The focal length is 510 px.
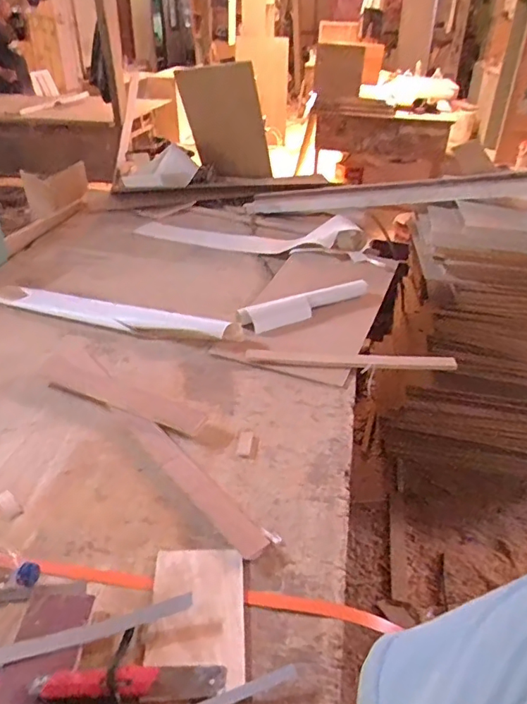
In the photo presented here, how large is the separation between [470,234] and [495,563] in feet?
3.730

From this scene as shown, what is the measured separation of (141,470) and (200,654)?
0.362 meters

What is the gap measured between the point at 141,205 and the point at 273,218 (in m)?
0.617

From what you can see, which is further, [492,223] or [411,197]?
[411,197]

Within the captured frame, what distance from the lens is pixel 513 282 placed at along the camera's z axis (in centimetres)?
171.6

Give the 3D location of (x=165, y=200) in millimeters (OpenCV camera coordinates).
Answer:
(-452, -695, 2350)

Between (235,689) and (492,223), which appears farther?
(492,223)

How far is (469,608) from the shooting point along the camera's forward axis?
303 mm

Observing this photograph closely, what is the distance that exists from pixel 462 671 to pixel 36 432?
38.15 inches

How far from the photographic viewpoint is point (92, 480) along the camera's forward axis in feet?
3.093

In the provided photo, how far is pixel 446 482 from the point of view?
2035 mm

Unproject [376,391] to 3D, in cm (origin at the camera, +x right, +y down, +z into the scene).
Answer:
(45.5, 15.7, 205.5)

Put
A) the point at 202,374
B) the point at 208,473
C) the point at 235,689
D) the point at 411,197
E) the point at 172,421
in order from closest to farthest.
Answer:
the point at 235,689 < the point at 208,473 < the point at 172,421 < the point at 202,374 < the point at 411,197

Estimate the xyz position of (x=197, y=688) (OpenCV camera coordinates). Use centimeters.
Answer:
(-8.3, 42.2, 64.2)

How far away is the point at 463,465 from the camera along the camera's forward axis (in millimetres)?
2054

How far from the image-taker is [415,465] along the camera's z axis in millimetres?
2058

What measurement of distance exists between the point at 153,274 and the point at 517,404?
1.466 meters

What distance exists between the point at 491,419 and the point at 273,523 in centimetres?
145.1

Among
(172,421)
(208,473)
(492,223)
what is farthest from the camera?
(492,223)

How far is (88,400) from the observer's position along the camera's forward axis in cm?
111.2

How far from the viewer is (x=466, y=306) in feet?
5.991

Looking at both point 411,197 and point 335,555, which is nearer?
point 335,555

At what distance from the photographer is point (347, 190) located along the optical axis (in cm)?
211.8
